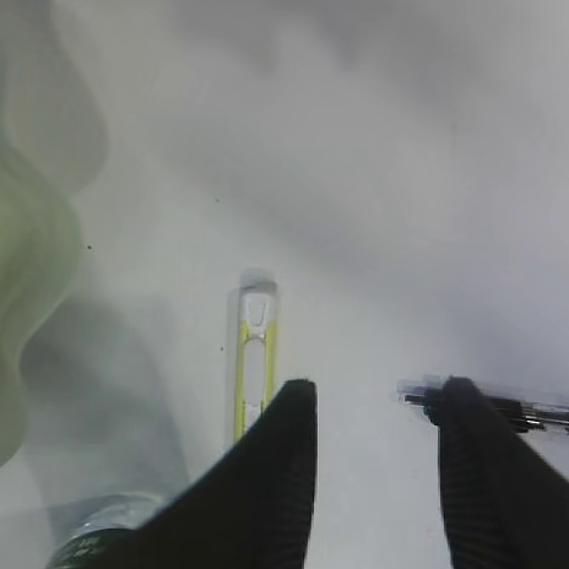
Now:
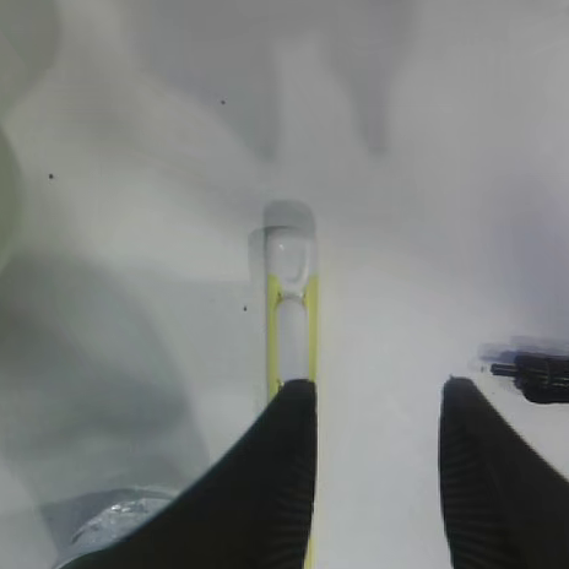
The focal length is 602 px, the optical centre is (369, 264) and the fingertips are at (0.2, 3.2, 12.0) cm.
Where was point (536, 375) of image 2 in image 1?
[439, 403]
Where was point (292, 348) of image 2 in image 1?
[254, 377]
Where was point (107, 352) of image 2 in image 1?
[115, 377]
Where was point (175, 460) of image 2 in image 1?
[160, 470]
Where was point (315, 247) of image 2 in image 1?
[275, 301]
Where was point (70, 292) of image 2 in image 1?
[94, 329]
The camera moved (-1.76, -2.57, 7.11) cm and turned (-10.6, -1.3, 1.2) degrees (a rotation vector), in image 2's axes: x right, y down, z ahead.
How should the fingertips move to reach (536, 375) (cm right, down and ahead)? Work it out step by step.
Same point in image 1: (439, 403)
Lens distortion: small
With the camera's turn undone = (439, 403) rotated by (10.6, 1.3, -1.2) degrees = (453, 288)
Parallax in y = 288 − 375 = -87 px
Pixels from centre = 288 − 264 = 24 px
Depth = (focal length × move down − pixels from centre × move ahead) / parallax = (602 × (-2.57) − 24 × 7.11) / (-87) = (-1547.14 − 170.64) / (-87) = -1717.78 / (-87) = 19.7 cm
Right of the camera = (x − centre x) × depth / focal length = (536 − 369) × 19.7 / 602 = 5.5 cm
Down from the camera = (y − centre y) × depth / focal length = (375 − 264) × 19.7 / 602 = 3.6 cm
Offset = (right, down, depth) − fingertips = (5.5, 3.6, 19.7) − (0.2, 3.2, 12.0) = (5.3, 0.4, 7.7) cm
Would closing now pinch that exact spot? no
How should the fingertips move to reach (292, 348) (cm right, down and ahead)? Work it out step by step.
Same point in image 1: (254, 377)
Lens distortion: small
With the camera's turn undone = (254, 377) rotated by (10.6, 1.3, -1.2) degrees = (271, 266)
Parallax in y = 266 − 348 = -82 px
Pixels from centre = 266 − 264 = 2 px
Depth = (focal length × move down − pixels from centre × move ahead) / parallax = (602 × (-2.57) − 2 × 7.11) / (-82) = (-1547.14 − 14.22) / (-82) = -1561.36 / (-82) = 19.0 cm
Right of the camera = (x − centre x) × depth / focal length = (292 − 369) × 19.0 / 602 = -2.4 cm
Down from the camera = (y − centre y) × depth / focal length = (348 − 264) × 19.0 / 602 = 2.7 cm
Offset = (right, down, depth) − fingertips = (-2.4, 2.7, 19.0) − (0.2, 3.2, 12.0) = (-2.6, -0.5, 7.0) cm
Would closing now pinch that exact spot? no
